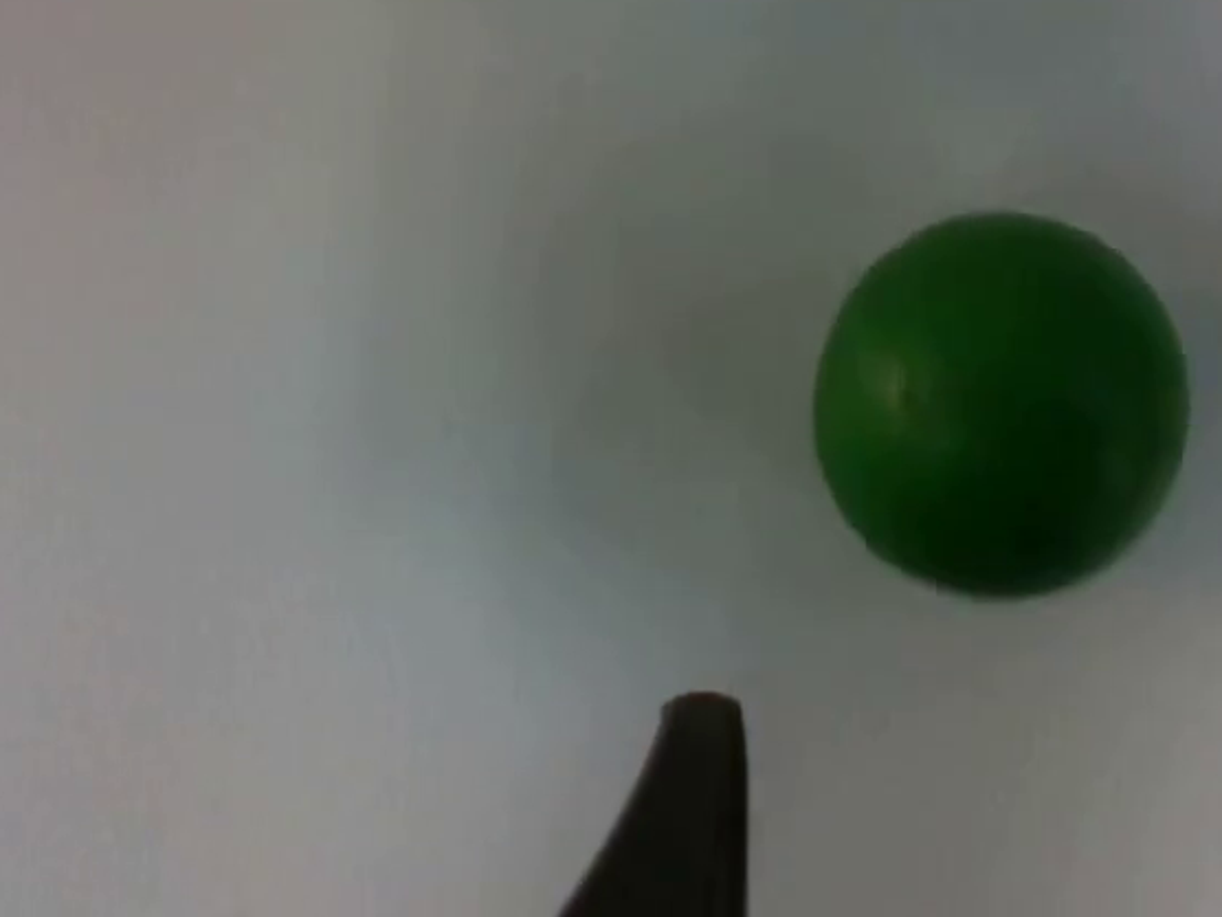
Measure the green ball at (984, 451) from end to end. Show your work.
True size ≈ 4.4 cm
Opposite edges: (936, 580), (1069, 226)
Size in pixels = sqrt((1069 - 936)^2 + (580 - 226)^2) = 378 px
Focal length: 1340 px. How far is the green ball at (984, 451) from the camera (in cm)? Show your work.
Distance from the camera = focal length * true size / size in pixels = 1340 * 4.4 / 378 = 15.6 cm
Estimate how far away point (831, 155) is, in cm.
18.1
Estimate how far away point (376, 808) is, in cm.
18.4
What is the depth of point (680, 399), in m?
0.183
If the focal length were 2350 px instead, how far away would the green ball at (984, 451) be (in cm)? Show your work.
Distance from the camera = focal length * true size / size in pixels = 2350 * 4.4 / 378 = 27.4 cm
